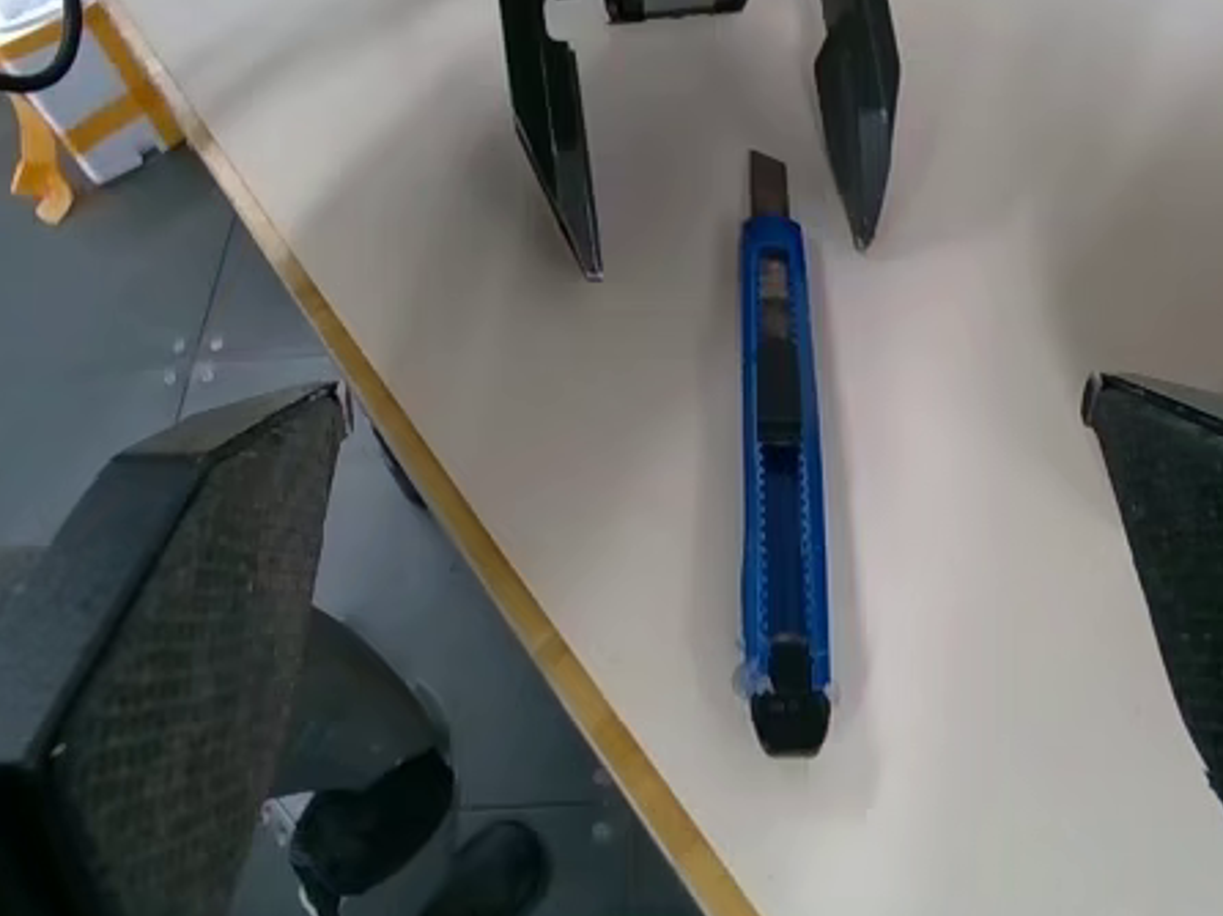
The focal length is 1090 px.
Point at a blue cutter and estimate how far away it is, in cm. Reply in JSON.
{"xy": [785, 676], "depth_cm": 19.2}
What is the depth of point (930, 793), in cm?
18.2
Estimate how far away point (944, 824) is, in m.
0.179
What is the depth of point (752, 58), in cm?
29.3
